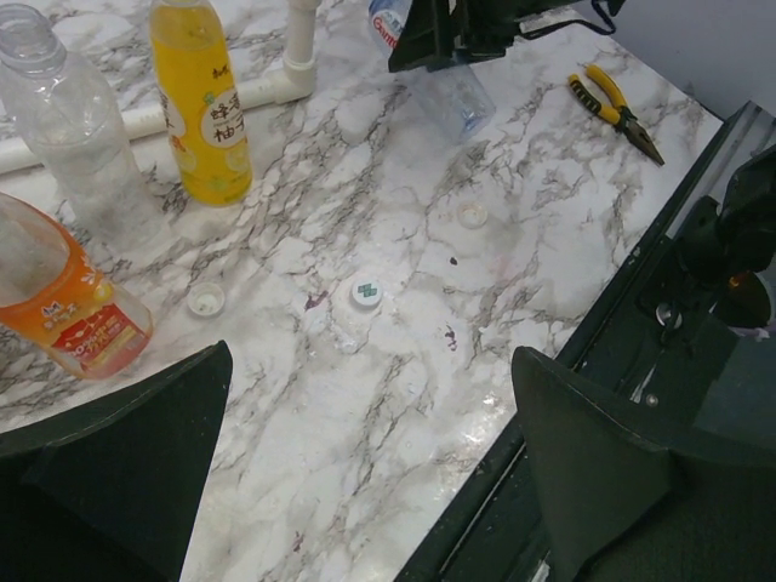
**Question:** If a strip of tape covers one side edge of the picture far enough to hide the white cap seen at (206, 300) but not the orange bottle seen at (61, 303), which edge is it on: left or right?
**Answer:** Right.

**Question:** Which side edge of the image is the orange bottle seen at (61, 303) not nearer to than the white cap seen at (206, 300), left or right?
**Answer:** Right.

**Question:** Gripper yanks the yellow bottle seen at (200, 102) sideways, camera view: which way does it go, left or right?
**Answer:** Right.

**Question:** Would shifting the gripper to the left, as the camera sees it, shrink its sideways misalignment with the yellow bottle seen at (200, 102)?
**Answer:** Yes.

